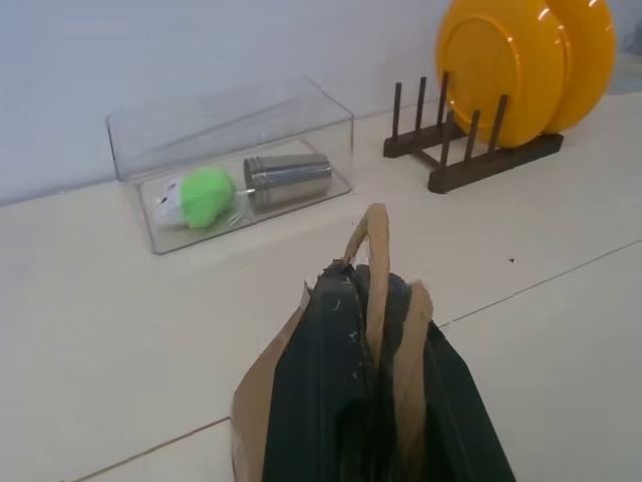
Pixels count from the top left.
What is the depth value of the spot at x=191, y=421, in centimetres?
About 27.8 cm.
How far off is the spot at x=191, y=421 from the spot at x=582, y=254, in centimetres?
About 37.7 cm.
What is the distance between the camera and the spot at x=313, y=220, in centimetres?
About 43.8 cm.
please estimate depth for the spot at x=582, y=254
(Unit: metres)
About 0.380 m.
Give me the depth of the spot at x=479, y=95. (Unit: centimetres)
About 47.7 cm.
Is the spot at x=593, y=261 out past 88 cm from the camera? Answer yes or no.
No.
